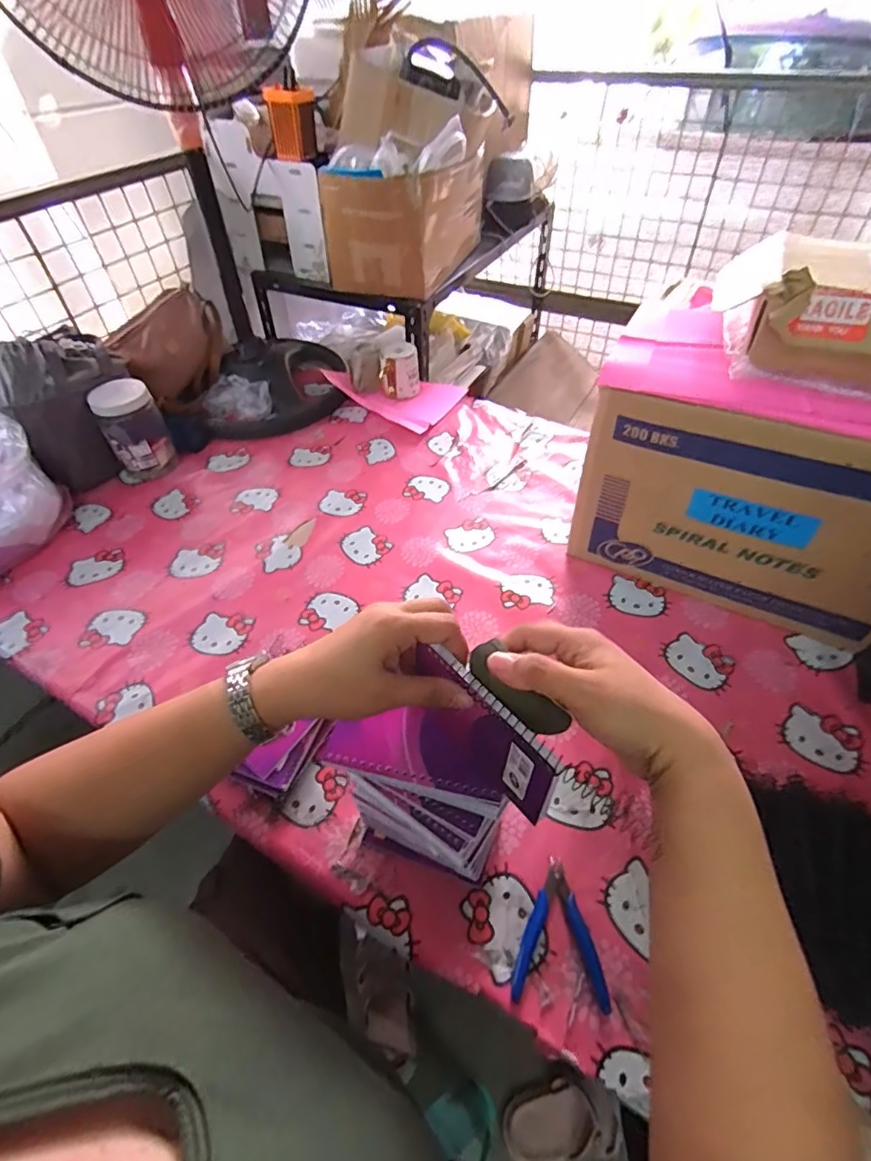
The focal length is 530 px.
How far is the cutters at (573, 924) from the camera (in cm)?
50.5
